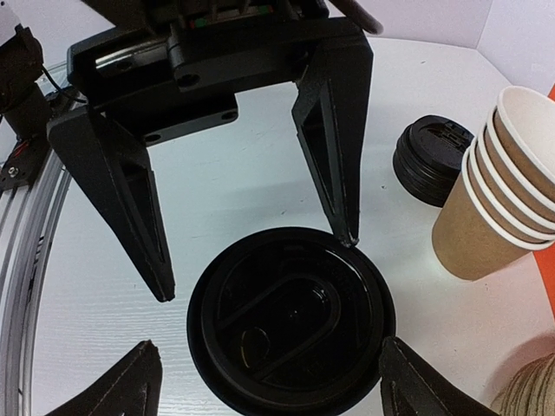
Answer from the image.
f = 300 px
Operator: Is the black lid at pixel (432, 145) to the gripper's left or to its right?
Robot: right
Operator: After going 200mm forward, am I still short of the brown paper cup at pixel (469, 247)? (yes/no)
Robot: no
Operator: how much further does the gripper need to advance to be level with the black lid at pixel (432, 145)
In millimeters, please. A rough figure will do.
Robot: 183mm
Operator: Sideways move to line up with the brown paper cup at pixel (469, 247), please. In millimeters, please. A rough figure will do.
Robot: 135mm to the right
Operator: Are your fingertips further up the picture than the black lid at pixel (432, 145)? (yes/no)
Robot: no
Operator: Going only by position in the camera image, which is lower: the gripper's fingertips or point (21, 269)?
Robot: the gripper's fingertips
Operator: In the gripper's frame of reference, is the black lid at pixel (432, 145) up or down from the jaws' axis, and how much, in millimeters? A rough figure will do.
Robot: 32mm up
